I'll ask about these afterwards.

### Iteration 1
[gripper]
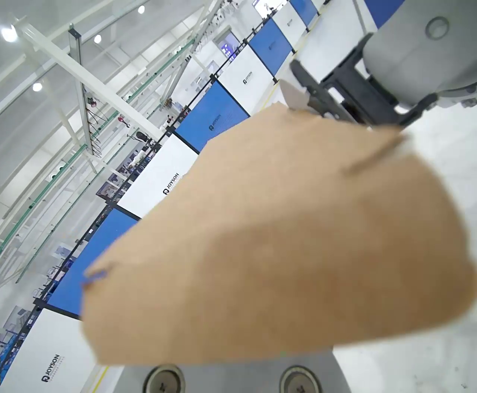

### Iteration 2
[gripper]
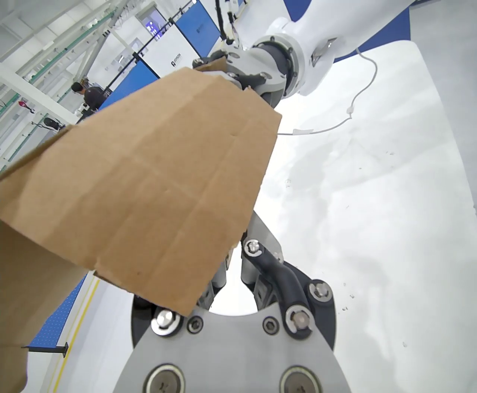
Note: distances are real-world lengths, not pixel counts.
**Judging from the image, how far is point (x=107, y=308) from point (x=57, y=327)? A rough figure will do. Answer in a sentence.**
The distance separating point (x=107, y=308) and point (x=57, y=327) is roughly 0.8 m.

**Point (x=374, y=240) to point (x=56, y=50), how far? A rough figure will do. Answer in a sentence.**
The estimated distance from point (x=56, y=50) to point (x=374, y=240) is 8.0 m.

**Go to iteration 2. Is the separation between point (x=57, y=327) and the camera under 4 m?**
yes

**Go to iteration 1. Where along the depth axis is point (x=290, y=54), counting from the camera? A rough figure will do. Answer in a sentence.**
Along the camera's viewing axis, point (x=290, y=54) is 4.3 m out.

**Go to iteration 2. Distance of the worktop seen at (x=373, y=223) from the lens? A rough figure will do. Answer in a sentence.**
The worktop seen at (x=373, y=223) appears at a camera distance of 0.3 m.

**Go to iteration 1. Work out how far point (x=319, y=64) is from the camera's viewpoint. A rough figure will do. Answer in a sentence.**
The camera sees point (x=319, y=64) at a depth of 2.8 m.

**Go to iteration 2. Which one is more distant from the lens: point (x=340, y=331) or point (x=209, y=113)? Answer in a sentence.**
When point (x=340, y=331) and point (x=209, y=113) are compared by camera distance, the farther is point (x=340, y=331).

